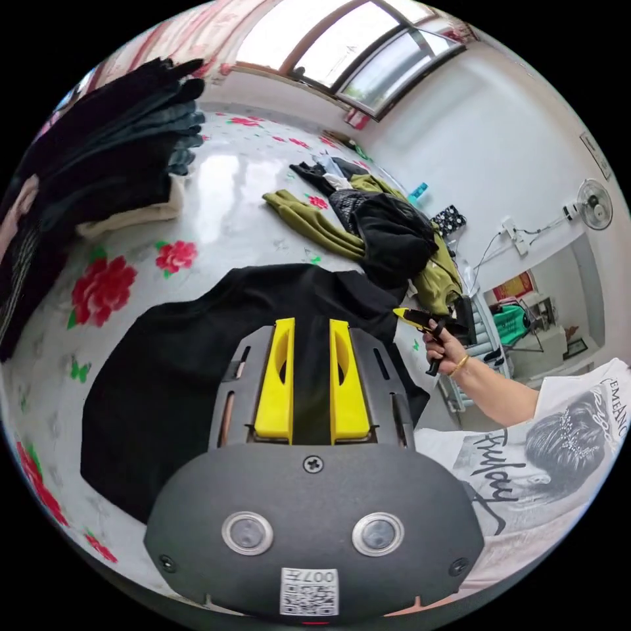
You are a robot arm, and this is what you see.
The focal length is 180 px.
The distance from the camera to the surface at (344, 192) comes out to 70.9 cm.
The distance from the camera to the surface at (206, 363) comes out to 28.4 cm.
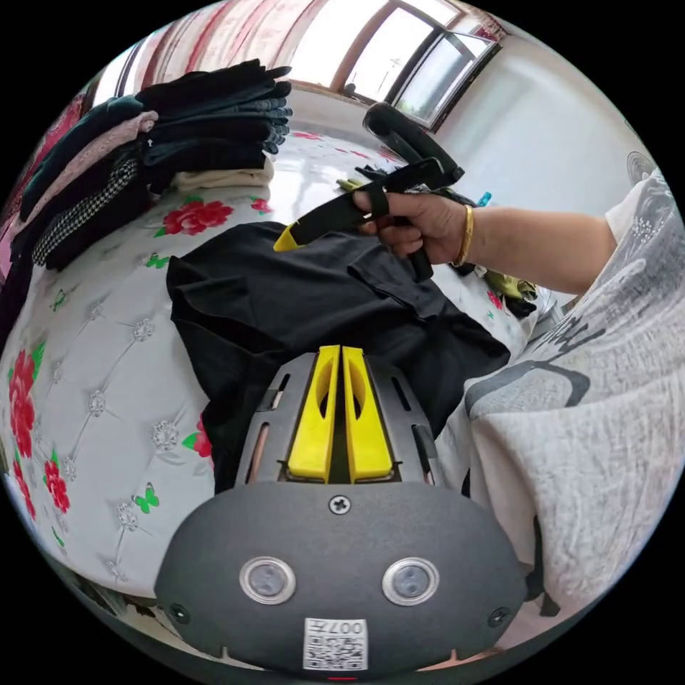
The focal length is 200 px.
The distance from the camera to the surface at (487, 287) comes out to 70.9 cm.
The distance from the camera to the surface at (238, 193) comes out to 45.9 cm.
